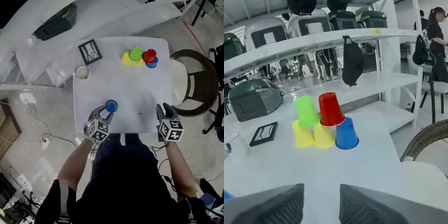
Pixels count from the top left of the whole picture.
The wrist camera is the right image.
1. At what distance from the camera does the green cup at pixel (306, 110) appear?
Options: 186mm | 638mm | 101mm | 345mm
345mm
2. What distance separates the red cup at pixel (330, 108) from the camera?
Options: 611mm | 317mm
317mm
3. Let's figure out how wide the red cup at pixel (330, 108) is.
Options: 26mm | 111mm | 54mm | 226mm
54mm
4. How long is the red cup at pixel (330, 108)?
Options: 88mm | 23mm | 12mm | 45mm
88mm
